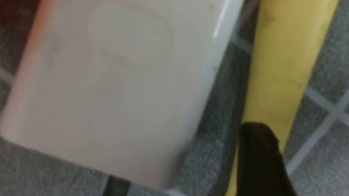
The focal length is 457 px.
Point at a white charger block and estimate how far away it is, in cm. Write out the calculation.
Pixel: (124, 59)
Edge pixels: (30, 34), (207, 94)
Size in the image = √((207 - 30)² + (94 - 34)²) = 187 px
True size ≈ 4.3 cm
Depth = focal length × true size / size in the image = 457 × 4.3 / 187 = 10.5 cm
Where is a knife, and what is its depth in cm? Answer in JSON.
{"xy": [297, 6], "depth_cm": 12.1}
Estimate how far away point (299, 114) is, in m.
0.135
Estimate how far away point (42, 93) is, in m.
0.104
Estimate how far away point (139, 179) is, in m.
0.107
